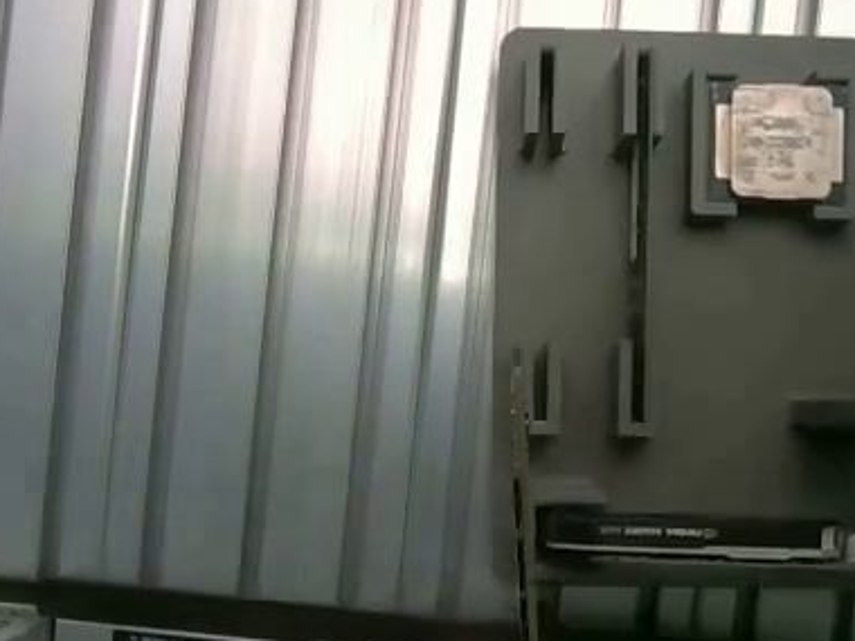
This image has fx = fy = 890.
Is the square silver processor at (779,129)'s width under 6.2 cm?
yes
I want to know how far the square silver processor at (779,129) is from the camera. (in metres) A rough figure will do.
0.33 m
